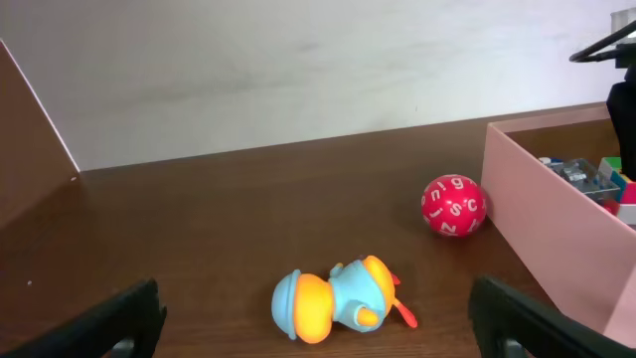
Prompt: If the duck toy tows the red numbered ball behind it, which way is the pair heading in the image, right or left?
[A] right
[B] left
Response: B

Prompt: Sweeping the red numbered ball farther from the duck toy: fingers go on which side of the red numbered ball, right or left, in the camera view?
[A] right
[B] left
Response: B

